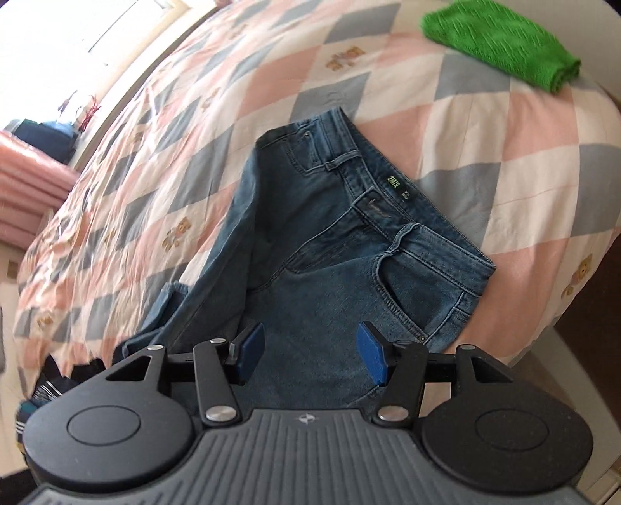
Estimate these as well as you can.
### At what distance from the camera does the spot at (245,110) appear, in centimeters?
Depth: 48 cm.

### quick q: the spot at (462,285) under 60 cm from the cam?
Yes

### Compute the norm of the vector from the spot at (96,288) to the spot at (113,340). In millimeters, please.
Around 199 mm, point to point.

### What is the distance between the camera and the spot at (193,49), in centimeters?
The camera is 80 cm from the spot at (193,49).

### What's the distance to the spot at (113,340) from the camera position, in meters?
0.56 m or so.

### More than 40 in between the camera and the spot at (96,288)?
No

